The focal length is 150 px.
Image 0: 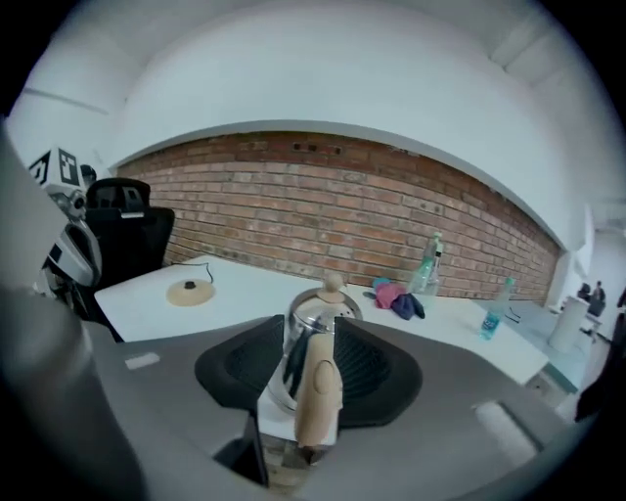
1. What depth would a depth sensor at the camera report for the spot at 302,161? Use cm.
Seen from the camera, the spot at 302,161 lies at a depth of 64.4 centimetres.
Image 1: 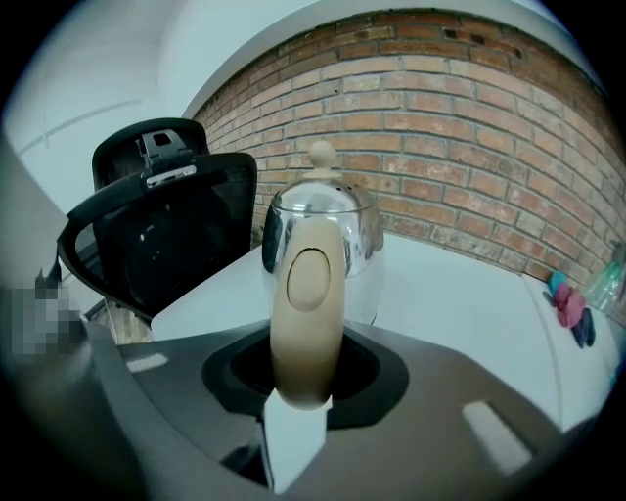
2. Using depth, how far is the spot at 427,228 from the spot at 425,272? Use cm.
The estimated distance from the spot at 425,272 to the spot at 427,228 is 15.7 centimetres.
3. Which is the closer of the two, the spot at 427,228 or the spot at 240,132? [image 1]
Comparing the spot at 427,228 and the spot at 240,132, the smaller distance from the camera belongs to the spot at 427,228.
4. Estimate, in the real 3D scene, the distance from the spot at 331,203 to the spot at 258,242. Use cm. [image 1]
The distance separating the spot at 331,203 and the spot at 258,242 is roughly 91.6 centimetres.
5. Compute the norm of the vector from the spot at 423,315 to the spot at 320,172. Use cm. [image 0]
The vector from the spot at 423,315 to the spot at 320,172 has a length of 72.3 centimetres.
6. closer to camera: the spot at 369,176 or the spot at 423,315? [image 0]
Of the spot at 369,176 and the spot at 423,315, the shallower in depth is the spot at 423,315.
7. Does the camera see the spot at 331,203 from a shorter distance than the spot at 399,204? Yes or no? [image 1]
yes
